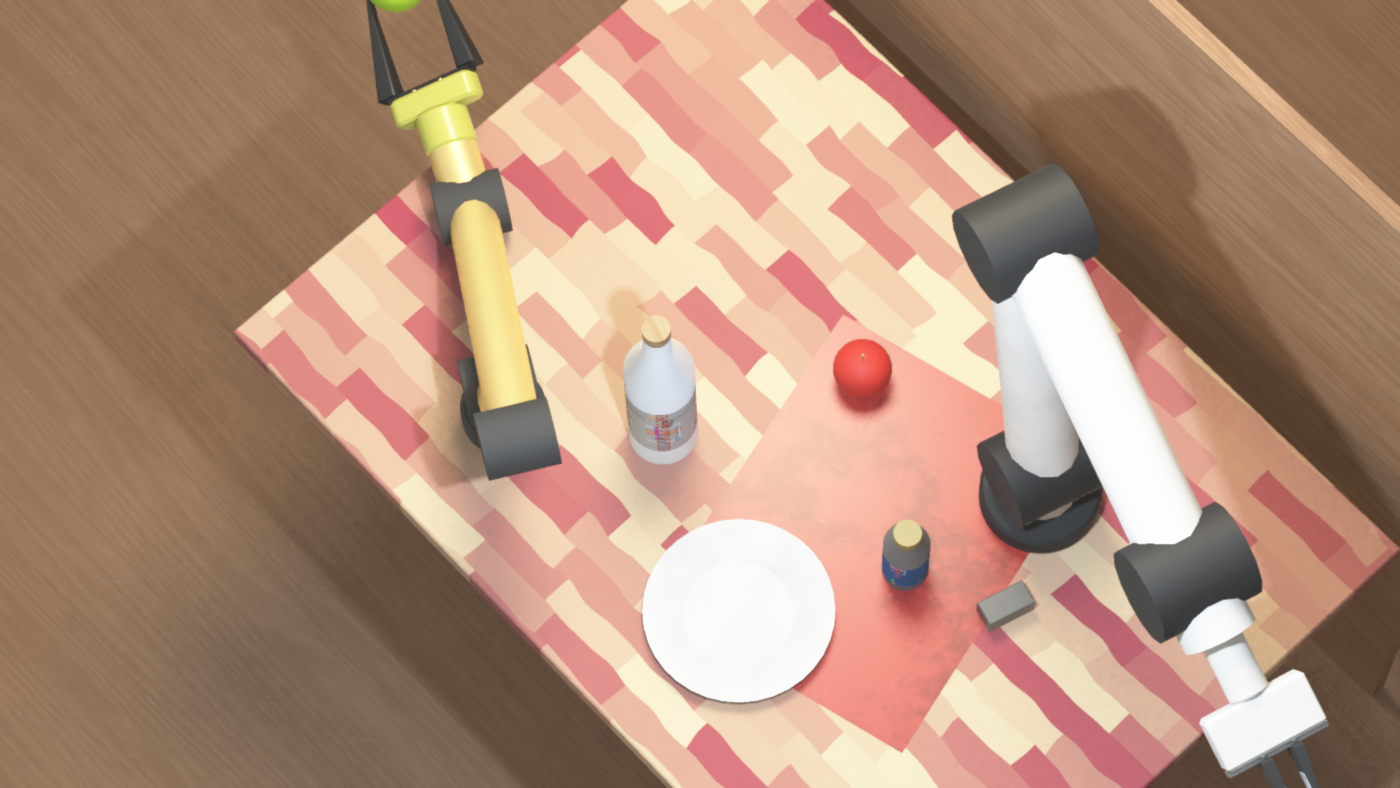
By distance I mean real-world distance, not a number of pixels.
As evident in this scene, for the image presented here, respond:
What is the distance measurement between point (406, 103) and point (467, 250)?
21.7 cm

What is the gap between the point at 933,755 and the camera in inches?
191.22

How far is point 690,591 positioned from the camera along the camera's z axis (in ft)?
16.155

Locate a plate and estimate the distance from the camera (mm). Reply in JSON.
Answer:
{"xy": [738, 610], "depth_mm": 4915}

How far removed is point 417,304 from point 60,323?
2.740 feet

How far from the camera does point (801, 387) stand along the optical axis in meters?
5.012

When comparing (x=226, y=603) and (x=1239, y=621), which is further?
(x=226, y=603)

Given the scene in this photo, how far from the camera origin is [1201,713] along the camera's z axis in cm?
486.9

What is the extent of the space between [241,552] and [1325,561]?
1419 mm

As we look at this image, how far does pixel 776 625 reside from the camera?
16.103 feet

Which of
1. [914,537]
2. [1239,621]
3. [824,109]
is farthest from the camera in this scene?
[824,109]

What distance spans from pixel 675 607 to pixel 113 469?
103.3cm

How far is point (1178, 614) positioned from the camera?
441.0cm

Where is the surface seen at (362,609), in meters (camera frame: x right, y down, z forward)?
(-0.413, 0.264, 5.587)

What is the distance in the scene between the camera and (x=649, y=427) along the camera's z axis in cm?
488.2

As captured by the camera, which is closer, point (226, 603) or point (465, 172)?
point (465, 172)

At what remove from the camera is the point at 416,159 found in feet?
19.045

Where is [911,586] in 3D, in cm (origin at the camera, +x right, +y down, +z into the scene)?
(22.8, 20.7, 491.2)
